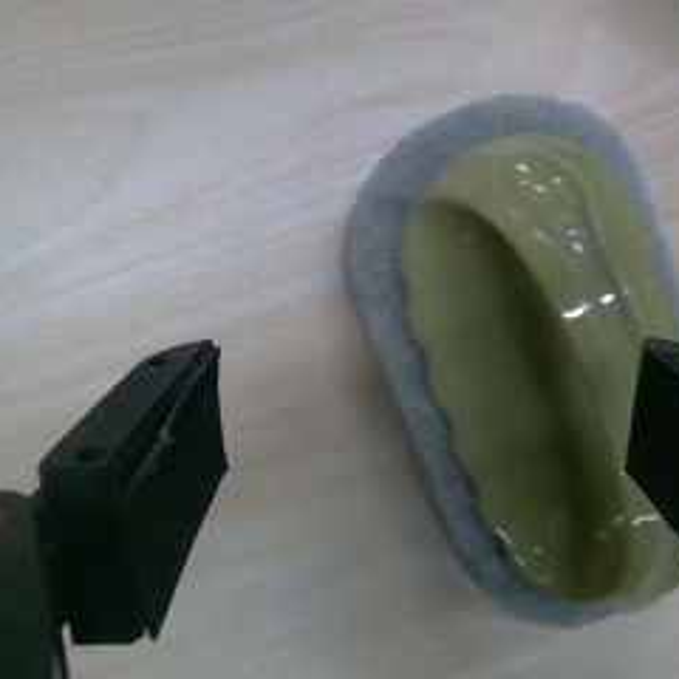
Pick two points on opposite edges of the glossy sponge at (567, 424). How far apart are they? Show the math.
Actual size ≈ 12.6 cm
Opposite edges: (452, 114), (635, 604)
Apparent size = sqrt((635 - 452)^2 + (604 - 114)^2) = 523 px
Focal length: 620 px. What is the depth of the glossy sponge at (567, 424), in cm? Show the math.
Distance = focal length * actual size / apparent size = 620 * 12.6 / 523 = 14.9 cm
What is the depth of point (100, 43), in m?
0.157
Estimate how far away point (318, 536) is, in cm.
17.4
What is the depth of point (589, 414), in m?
0.137
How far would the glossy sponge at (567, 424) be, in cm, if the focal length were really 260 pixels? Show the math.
Distance = focal length * actual size / apparent size = 260 * 12.6 / 523 = 6.3 cm
